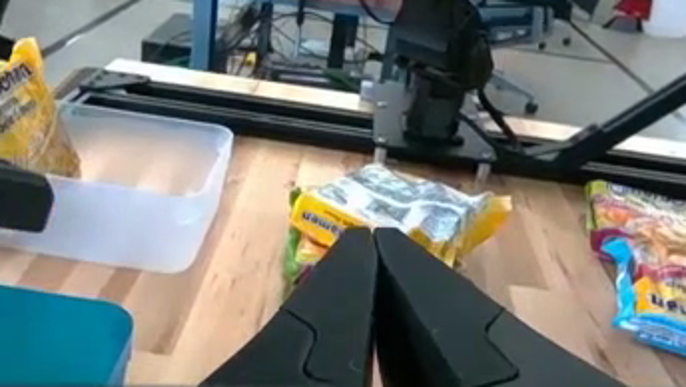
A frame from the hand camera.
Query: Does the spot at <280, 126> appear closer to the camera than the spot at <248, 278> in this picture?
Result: No.
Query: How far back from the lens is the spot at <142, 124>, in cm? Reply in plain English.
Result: Roughly 54.6 centimeters.
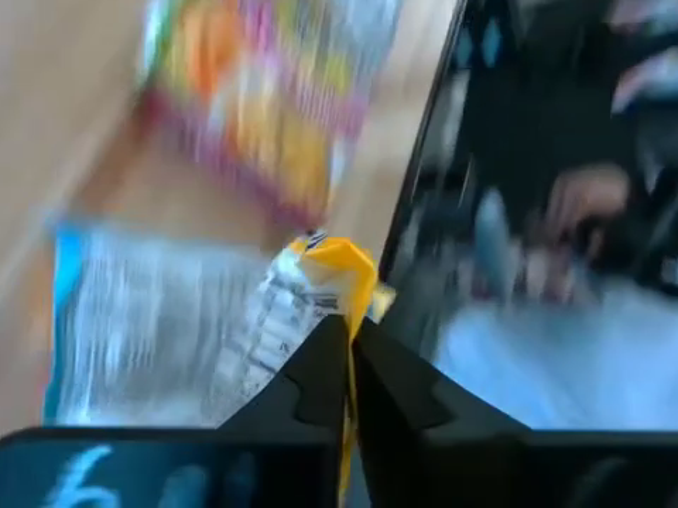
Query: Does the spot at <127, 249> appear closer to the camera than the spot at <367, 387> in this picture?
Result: No.
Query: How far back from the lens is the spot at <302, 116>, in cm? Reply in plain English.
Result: Roughly 21.1 centimeters.
